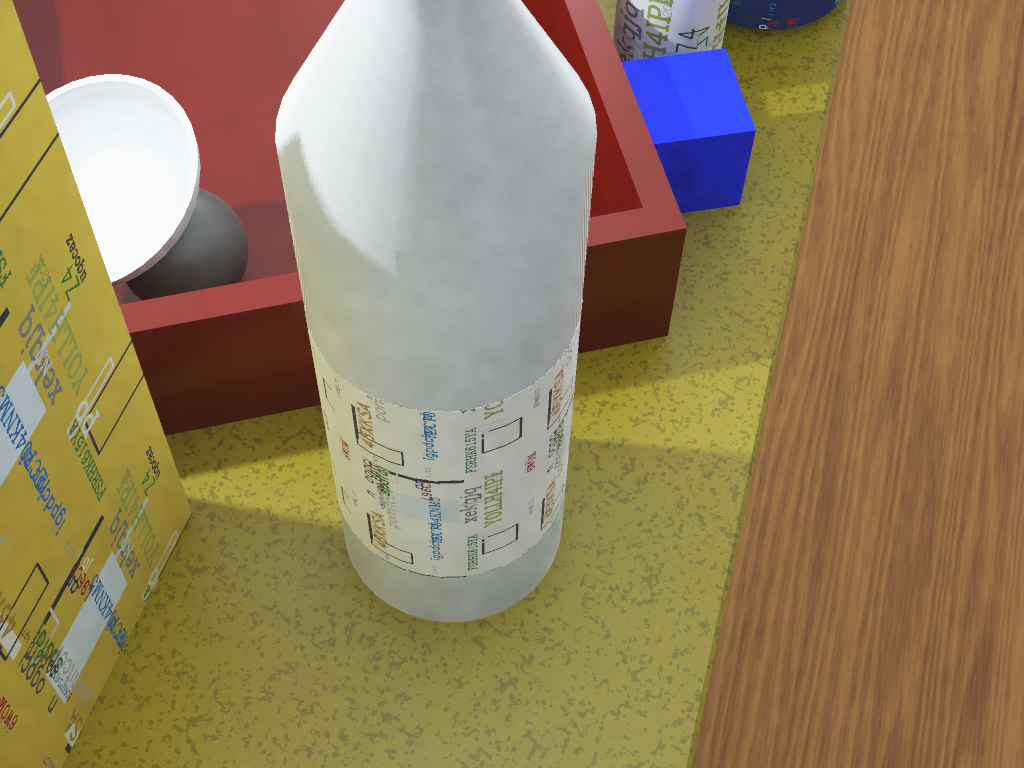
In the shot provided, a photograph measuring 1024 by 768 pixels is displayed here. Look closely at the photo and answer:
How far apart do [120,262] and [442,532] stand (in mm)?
190

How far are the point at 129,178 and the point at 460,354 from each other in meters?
0.253

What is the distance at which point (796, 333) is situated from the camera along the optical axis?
150.9cm

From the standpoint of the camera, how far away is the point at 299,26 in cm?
75.4

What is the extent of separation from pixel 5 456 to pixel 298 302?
158 mm

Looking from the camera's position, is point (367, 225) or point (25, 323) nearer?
point (367, 225)

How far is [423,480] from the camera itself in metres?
0.489

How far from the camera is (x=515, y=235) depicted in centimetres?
39.1

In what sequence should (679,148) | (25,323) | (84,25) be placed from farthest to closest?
(84,25) > (679,148) > (25,323)

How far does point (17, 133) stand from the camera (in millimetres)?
397

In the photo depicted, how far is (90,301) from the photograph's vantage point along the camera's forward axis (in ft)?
1.527

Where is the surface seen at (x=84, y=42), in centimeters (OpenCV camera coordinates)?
(-21.2, -17.0, 74.6)

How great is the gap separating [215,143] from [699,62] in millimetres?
229

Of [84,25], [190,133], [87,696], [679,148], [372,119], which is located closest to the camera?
[372,119]

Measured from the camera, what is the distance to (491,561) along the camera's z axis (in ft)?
1.788

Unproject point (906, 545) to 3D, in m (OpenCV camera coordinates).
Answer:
(0.363, 0.149, 1.382)

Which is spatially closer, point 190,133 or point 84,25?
point 190,133

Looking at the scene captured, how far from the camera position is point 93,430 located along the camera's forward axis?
0.494 meters

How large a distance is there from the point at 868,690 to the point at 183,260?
2.883ft

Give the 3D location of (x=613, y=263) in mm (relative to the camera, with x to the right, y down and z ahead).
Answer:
(41, -48, 603)

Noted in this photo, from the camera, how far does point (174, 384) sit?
598mm

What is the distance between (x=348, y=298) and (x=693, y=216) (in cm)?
31.1

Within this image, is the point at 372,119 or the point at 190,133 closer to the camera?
the point at 372,119
